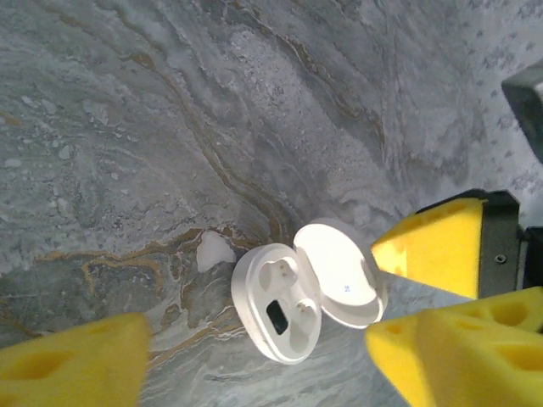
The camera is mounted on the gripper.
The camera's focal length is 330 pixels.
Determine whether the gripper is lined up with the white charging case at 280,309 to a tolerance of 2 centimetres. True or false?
false
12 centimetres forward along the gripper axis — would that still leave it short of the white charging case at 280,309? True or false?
false
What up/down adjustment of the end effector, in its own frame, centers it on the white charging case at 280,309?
3.9 centimetres down
